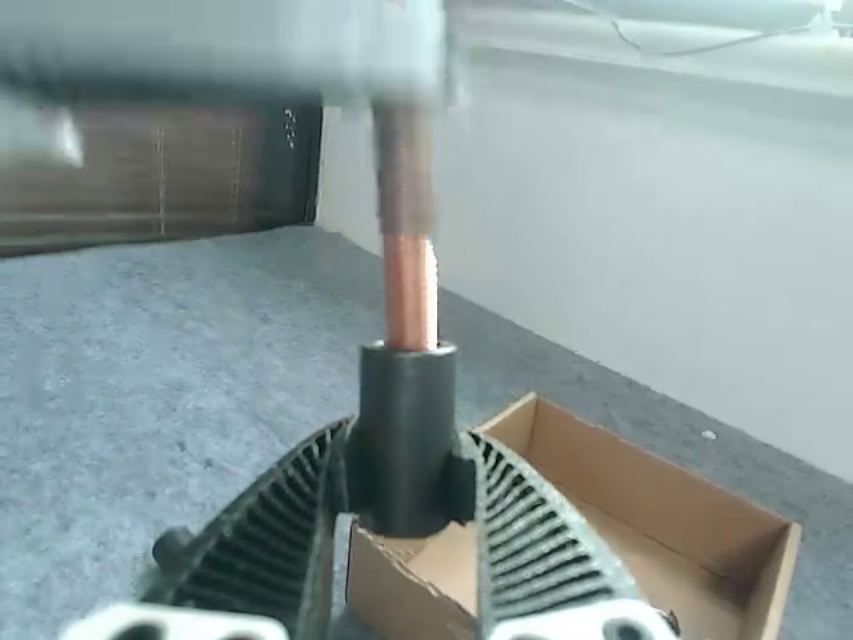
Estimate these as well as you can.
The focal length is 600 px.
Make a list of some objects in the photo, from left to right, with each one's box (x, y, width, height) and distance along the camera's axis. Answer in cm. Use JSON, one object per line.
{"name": "cardboard box", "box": [347, 395, 454, 245], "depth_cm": 32.1}
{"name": "black cylindrical part", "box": [351, 343, 107, 194], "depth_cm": 10.8}
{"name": "copper rod", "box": [375, 105, 62, 246], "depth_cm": 11.2}

